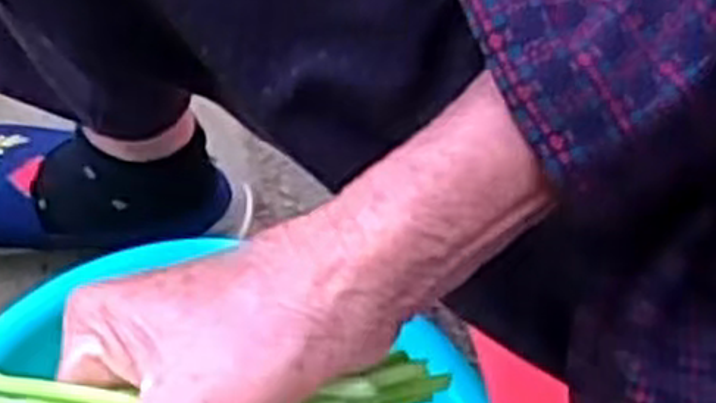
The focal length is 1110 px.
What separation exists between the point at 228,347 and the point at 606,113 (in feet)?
0.38

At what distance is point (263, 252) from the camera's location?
11.92 inches

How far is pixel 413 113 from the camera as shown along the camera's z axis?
0.37m

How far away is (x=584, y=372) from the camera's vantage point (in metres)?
0.38

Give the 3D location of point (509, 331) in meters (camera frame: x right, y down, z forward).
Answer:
(0.054, 0.048, 0.409)

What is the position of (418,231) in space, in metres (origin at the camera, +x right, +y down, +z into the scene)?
(0.016, 0.008, 0.300)

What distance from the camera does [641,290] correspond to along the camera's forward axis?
0.34m

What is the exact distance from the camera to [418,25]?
35.7cm

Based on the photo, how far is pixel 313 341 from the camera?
0.29m

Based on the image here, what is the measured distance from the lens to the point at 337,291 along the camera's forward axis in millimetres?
294

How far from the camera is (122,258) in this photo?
60.9 cm

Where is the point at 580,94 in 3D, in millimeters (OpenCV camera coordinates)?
(57, -27, 300)

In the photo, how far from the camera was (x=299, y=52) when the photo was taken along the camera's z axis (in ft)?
1.18
